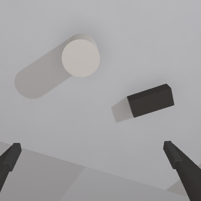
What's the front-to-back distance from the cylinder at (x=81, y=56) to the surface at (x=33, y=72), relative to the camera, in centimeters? 7.2cm
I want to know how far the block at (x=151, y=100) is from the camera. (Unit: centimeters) 38.9cm
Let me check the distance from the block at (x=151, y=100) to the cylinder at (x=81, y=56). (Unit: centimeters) 16.6cm
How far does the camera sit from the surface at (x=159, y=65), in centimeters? 38.6cm
